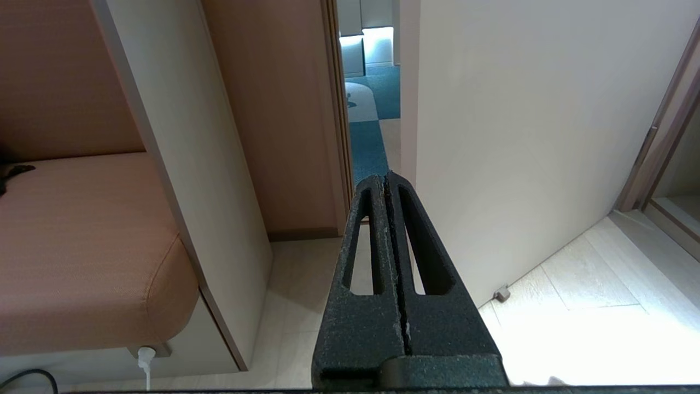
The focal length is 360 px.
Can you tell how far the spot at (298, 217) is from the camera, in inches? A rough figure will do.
Estimated at 50 in.
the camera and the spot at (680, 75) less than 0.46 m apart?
no
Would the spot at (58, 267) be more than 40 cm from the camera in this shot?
yes
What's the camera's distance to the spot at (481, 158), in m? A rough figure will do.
It's roughly 0.66 m from the lens.
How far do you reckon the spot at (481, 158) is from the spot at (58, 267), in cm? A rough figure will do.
About 80 cm.
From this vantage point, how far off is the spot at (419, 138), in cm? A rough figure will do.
It's 56 cm away.
